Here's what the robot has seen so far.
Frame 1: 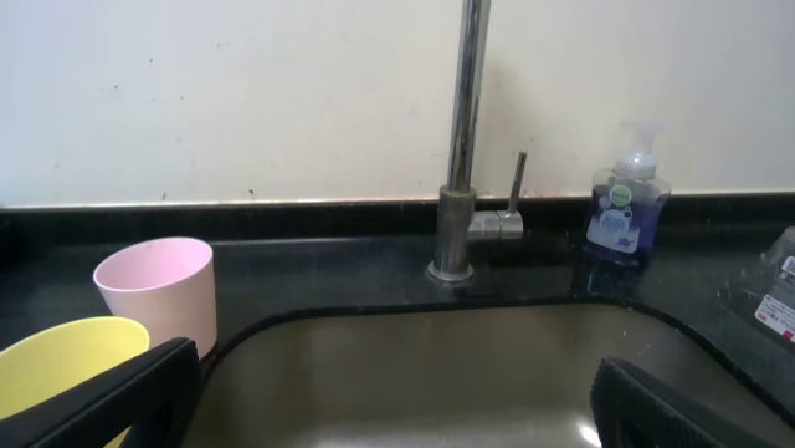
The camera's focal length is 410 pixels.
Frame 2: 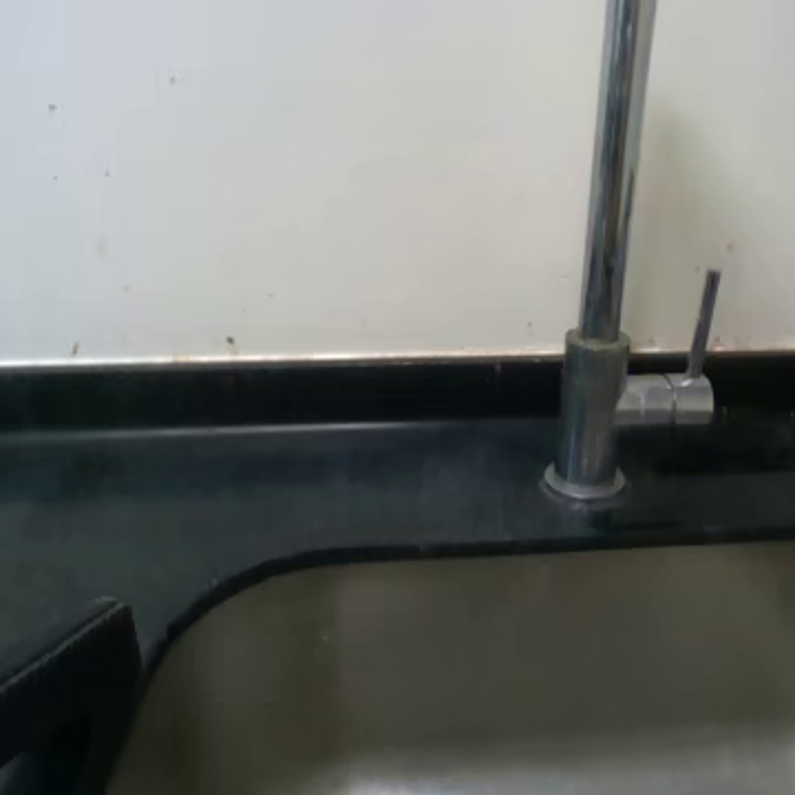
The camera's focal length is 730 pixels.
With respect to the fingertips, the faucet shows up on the right side of the frame.
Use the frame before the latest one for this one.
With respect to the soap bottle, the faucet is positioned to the left in the frame.
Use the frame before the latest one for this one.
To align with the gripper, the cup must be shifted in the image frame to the right.
